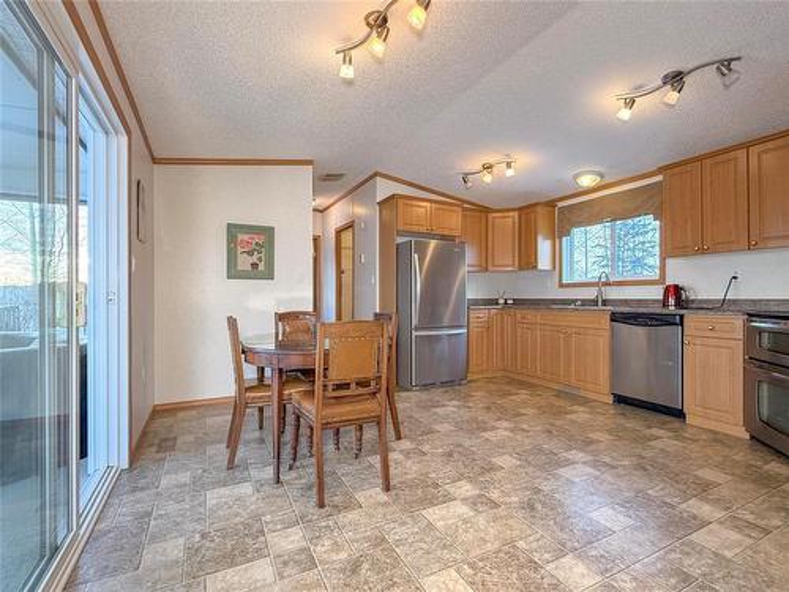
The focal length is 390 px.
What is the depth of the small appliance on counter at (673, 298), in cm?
361.3
